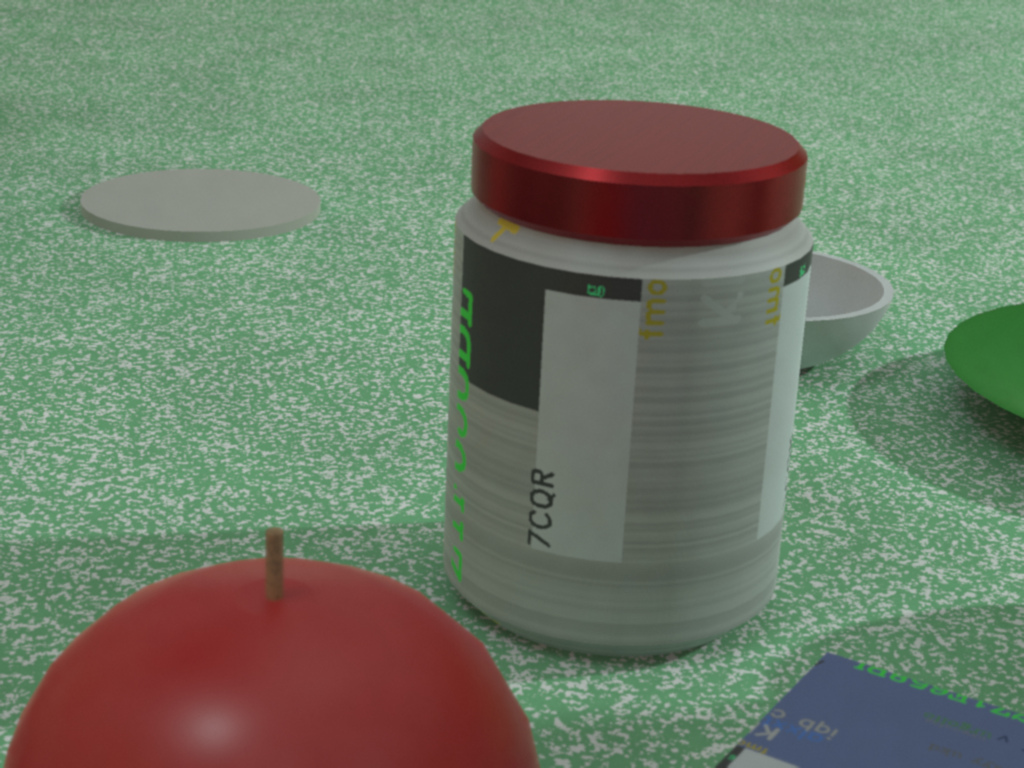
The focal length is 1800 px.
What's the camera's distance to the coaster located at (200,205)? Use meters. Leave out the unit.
0.692
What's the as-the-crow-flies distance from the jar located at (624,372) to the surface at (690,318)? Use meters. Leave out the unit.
0.017
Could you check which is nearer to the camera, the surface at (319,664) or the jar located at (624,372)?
surface at (319,664)
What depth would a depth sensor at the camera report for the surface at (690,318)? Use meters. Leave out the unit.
0.356
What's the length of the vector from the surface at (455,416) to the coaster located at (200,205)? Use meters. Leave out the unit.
0.328
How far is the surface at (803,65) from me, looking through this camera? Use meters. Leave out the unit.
1.042
